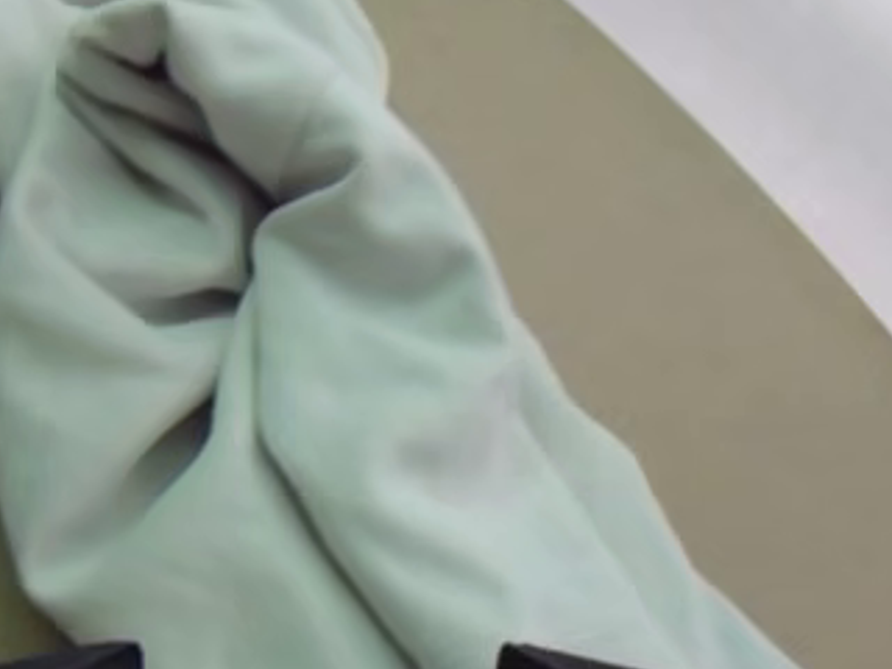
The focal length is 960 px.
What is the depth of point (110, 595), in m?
0.193
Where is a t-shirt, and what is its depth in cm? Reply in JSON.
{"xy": [327, 511], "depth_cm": 19.9}
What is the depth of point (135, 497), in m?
0.209
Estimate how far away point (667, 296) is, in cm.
37.7
